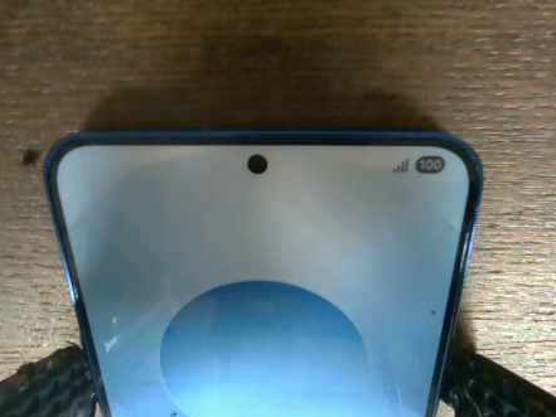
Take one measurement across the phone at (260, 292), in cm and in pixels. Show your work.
Real span: about 7.7 cm
Endpoints: (71, 292), (459, 292)
Span in pixels = 459 - 71 = 388 px
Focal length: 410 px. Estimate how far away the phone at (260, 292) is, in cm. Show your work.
Depth = focal length * real span / span in pixels = 410 * 7.7 / 388 = 8.1 cm
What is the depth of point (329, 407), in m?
0.091
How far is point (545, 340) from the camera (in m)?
0.093
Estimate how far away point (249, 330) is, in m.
0.084
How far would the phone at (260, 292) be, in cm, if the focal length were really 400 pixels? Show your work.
Depth = focal length * real span / span in pixels = 400 * 7.7 / 388 = 7.9 cm
